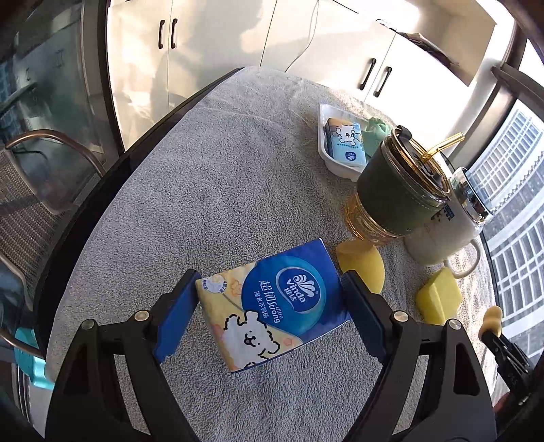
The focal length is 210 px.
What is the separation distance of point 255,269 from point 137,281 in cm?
11.5

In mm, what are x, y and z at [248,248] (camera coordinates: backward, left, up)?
(-188, 19, -28)

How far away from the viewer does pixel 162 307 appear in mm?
76

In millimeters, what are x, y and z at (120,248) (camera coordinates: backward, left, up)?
(-156, 137, -29)

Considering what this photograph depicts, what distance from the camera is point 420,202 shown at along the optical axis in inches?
5.65

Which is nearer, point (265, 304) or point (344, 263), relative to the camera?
point (265, 304)

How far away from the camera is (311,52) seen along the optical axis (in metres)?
0.51

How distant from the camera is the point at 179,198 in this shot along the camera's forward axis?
204mm

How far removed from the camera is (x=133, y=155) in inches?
8.93

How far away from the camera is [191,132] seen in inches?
10.54

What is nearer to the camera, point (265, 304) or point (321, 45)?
point (265, 304)

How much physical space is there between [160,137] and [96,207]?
0.450 feet

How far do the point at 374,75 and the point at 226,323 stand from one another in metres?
0.77

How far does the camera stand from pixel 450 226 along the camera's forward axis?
0.17 meters

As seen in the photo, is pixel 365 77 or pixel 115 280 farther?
pixel 365 77

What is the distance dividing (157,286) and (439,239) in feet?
0.96

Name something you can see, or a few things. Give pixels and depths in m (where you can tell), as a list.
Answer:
- straw (440, 148): 0.140 m
- white plastic tray (325, 150)

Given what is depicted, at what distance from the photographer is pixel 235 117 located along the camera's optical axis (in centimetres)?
30.1
